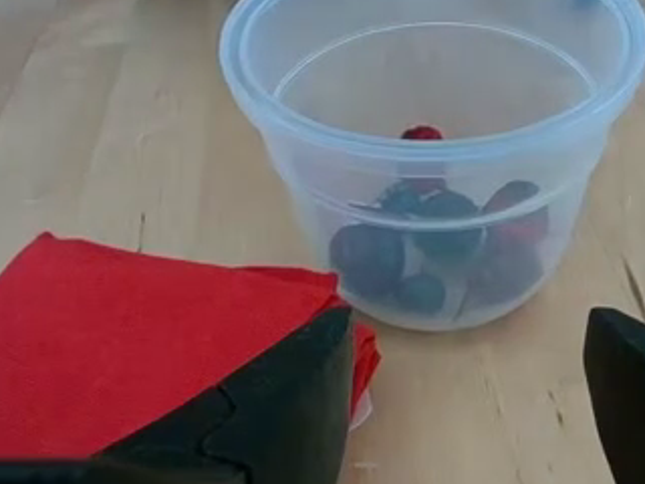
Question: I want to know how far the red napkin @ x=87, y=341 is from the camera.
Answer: Approximately 7 inches.

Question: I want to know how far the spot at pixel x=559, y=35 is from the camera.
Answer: Approximately 7 inches.

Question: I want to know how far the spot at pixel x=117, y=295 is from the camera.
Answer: Approximately 7 inches.

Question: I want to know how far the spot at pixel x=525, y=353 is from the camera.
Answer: Approximately 8 inches.

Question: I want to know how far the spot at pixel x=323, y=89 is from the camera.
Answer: Approximately 8 inches.

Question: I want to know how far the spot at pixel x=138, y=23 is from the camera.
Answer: Approximately 14 inches.

